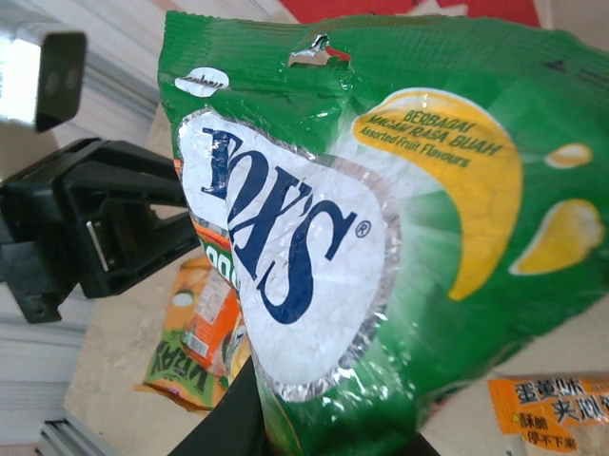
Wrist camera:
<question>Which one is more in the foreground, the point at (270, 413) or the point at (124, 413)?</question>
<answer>the point at (270, 413)</answer>
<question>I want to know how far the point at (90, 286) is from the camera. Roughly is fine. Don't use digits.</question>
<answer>one hundred eighty-six millimetres</answer>
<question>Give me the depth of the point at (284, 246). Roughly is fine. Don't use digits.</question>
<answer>seventy-two millimetres</answer>
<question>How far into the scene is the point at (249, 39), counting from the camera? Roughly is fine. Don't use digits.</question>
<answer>one hundred two millimetres</answer>
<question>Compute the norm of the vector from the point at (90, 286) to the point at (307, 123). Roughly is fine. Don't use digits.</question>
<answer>one hundred sixty millimetres</answer>
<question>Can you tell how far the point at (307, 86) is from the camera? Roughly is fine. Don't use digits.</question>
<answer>eighty-four millimetres</answer>
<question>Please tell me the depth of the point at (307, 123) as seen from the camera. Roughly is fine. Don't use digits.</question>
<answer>seventy-nine millimetres</answer>
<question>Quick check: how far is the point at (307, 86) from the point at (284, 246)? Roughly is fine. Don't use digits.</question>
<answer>thirty-eight millimetres</answer>
